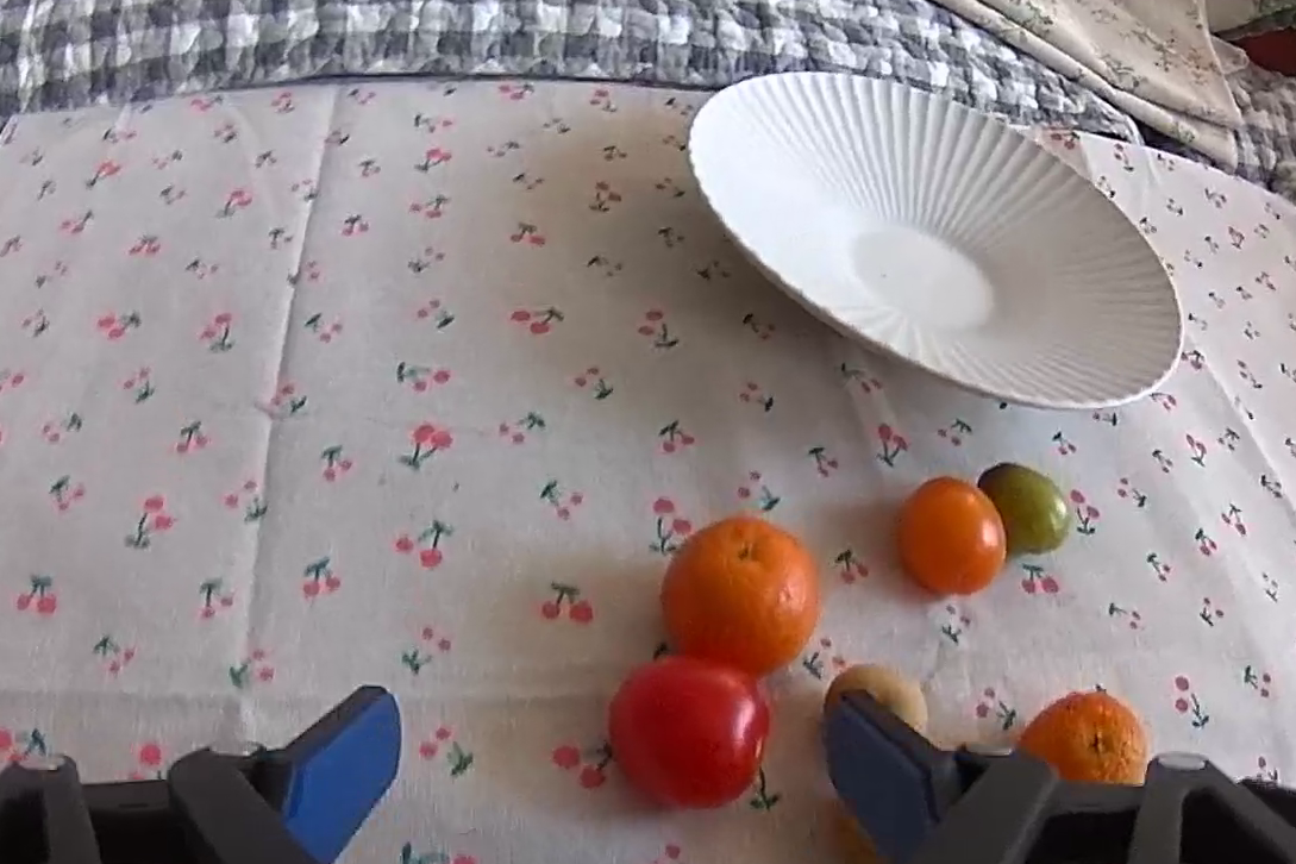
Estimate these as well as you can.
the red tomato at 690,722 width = 3.7 cm
